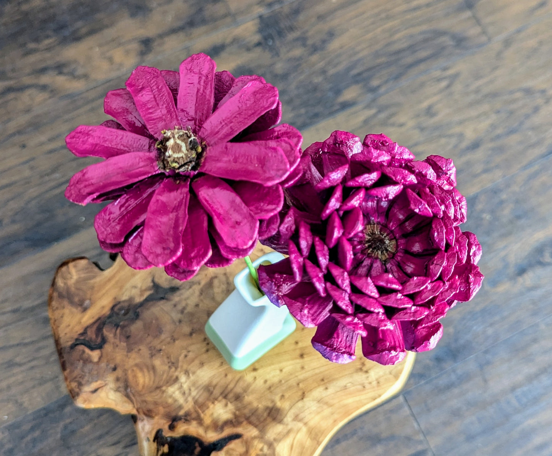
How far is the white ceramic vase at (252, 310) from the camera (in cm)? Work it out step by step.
Edge pixels: (280, 253), (234, 369)
Real span: about 13.0 cm
Apparent span = sqrt((280 - 234)^2 + (369 - 253)^2) = 125 px
Focal length: about 450 px
Distance from the camera = focal length * real span / apparent span = 450 * 13.0 / 125 = 46.8 cm
